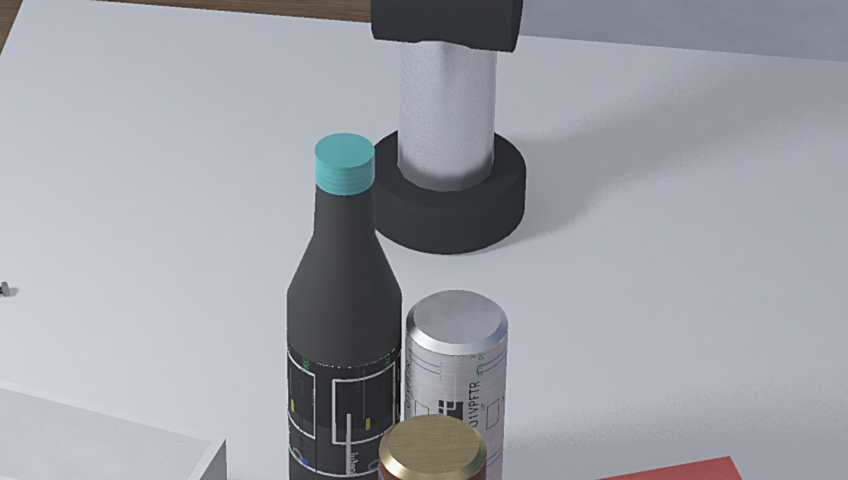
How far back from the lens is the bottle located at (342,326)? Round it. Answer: 1.6 metres
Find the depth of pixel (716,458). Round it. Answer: 1.7 metres
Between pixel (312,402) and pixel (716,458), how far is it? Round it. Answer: 0.2 metres
